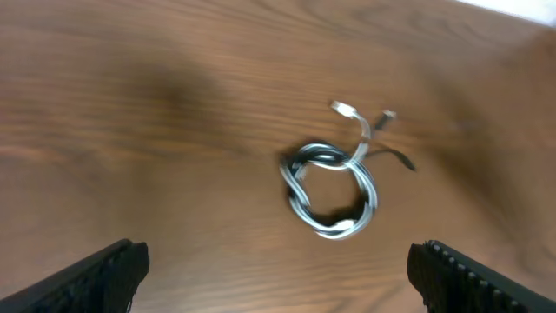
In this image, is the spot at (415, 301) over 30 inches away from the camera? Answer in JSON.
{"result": false}
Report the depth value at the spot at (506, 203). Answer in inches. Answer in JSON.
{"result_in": 19.2}
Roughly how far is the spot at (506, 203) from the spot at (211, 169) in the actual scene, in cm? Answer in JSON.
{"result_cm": 50.7}
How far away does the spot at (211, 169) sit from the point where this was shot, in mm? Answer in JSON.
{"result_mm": 316}
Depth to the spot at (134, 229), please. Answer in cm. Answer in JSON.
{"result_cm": 27.1}
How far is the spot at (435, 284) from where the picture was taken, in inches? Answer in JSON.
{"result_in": 3.3}
